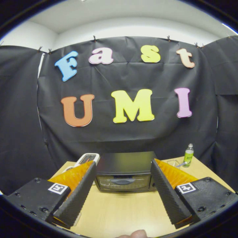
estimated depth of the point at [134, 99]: 35in.
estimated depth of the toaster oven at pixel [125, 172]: 16in.
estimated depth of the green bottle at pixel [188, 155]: 22in.
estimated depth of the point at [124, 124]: 35in.
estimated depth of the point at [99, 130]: 35in.
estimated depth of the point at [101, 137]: 35in.
